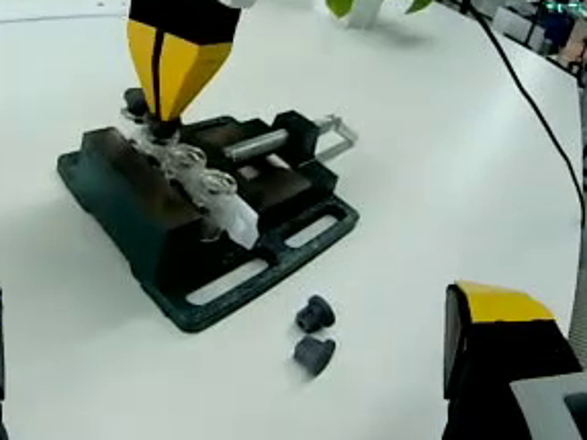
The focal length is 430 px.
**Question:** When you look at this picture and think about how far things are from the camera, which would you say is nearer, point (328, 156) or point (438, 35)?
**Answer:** point (328, 156)

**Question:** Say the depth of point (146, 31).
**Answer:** roughly 17.5cm

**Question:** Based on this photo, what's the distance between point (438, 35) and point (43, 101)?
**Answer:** roughly 98.6cm

